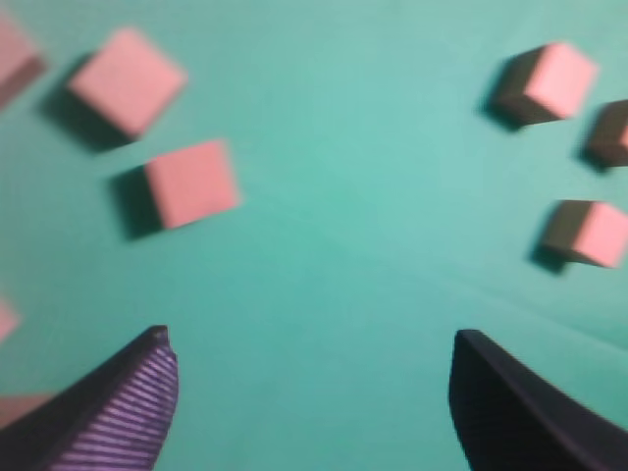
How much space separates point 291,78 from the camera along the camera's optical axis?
239 mm

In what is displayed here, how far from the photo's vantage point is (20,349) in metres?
0.214

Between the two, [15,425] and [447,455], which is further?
[447,455]

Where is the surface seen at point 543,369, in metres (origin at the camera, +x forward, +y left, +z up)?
(0.304, -0.142, -0.095)

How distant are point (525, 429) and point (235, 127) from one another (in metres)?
0.186

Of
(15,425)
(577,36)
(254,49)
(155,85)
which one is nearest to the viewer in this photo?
(15,425)

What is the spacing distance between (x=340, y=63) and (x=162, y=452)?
213 millimetres

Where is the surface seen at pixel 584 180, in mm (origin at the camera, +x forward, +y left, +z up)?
(300, -165, 23)

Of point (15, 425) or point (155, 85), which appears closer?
point (15, 425)

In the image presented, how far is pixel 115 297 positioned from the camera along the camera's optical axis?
8.81 inches

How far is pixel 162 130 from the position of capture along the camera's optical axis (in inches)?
8.78

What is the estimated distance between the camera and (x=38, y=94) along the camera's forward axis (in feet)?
0.681

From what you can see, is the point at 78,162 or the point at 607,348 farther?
the point at 607,348

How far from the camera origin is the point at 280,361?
253 mm

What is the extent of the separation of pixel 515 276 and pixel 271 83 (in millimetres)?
183

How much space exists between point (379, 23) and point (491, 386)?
20.4cm

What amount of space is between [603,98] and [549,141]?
0.046 meters

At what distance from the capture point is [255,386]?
0.250 meters

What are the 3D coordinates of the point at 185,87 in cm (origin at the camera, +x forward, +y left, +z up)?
(22.5, 6.1, 6.0)

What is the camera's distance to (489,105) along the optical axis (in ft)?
0.897

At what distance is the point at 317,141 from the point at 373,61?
51mm

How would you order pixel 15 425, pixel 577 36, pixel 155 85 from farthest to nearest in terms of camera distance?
pixel 577 36 > pixel 155 85 > pixel 15 425

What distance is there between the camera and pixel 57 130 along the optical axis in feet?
0.692
